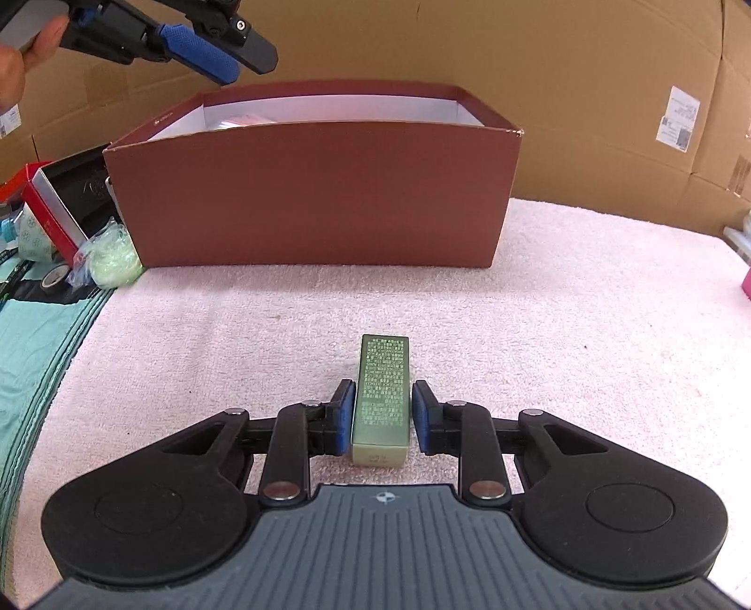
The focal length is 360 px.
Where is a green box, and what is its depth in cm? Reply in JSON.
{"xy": [383, 385], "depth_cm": 12.5}
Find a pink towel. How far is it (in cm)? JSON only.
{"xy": [586, 329], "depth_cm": 22.0}
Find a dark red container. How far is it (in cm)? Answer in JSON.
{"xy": [310, 188], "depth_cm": 19.7}
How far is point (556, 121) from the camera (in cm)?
32.9
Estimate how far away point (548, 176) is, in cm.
37.9
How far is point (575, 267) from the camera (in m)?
0.272
